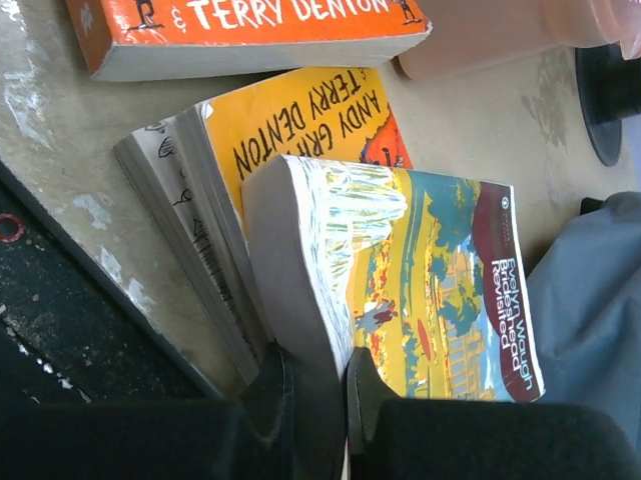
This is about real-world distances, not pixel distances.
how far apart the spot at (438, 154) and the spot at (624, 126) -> 56.9cm.
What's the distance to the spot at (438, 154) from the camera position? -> 28.8cm.
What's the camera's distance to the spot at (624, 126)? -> 67.1cm.
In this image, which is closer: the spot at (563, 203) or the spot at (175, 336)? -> The spot at (175, 336).
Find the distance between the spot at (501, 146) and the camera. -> 35.3cm.
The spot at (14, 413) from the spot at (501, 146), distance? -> 37.4cm.
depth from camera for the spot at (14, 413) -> 3.3cm.
